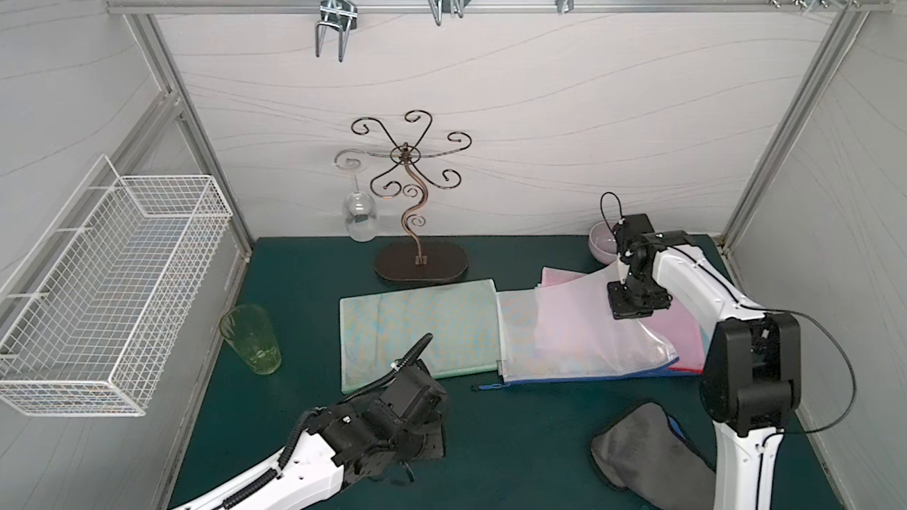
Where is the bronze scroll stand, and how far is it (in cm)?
(415, 261), 117.7 cm
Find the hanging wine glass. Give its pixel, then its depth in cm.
(360, 209), 98.0 cm
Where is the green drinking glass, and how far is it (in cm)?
(248, 329), 96.3 cm
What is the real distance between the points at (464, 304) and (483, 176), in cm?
29.7
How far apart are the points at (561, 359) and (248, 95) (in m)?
0.794
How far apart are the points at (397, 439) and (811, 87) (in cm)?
97.0
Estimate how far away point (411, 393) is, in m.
0.608
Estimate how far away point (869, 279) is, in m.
0.840
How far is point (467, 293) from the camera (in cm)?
113.7
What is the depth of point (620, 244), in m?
0.867
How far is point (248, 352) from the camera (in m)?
0.963
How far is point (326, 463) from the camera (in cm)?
52.3
